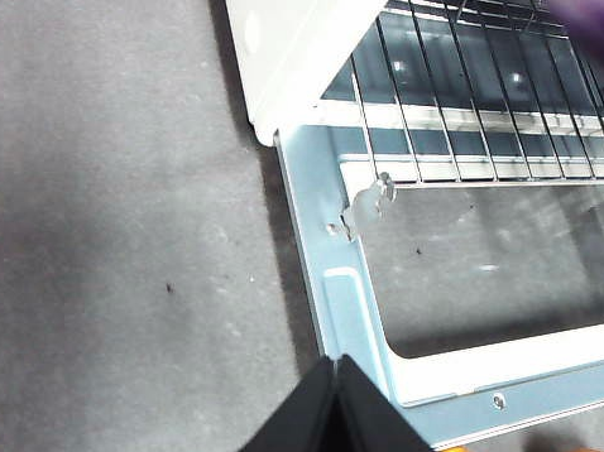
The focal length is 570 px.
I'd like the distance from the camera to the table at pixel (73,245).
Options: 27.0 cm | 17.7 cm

27.0 cm

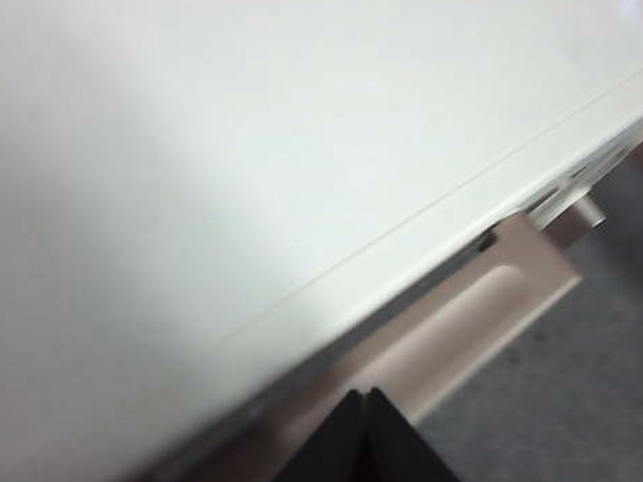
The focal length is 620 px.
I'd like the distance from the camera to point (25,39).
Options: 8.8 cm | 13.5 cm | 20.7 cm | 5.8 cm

13.5 cm

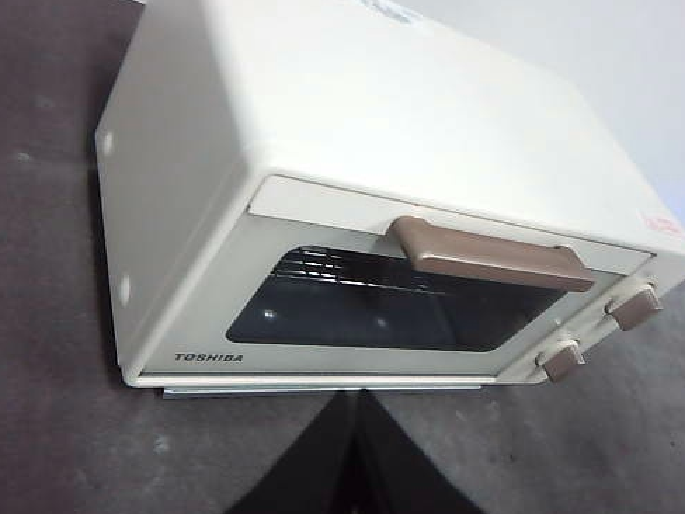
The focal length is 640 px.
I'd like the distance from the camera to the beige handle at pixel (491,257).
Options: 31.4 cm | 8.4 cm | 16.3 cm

31.4 cm

